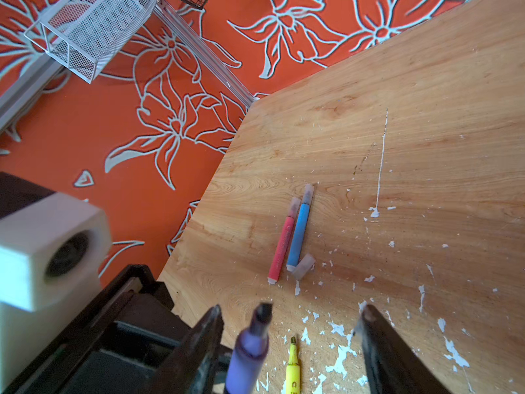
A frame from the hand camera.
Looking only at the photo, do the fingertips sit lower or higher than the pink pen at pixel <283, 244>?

Lower.

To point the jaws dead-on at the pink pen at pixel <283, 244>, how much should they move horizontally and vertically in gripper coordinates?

Left by 0.9 centimetres, down by 14.1 centimetres.

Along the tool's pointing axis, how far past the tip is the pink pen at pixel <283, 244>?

Approximately 21.4 centimetres.

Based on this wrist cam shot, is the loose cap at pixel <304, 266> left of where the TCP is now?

nope

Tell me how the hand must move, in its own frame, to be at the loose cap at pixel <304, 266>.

Right by 2.1 centimetres, down by 13.9 centimetres, forward by 16.8 centimetres.

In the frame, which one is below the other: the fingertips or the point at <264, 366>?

The point at <264, 366>.

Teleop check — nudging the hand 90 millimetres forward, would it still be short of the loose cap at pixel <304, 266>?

yep

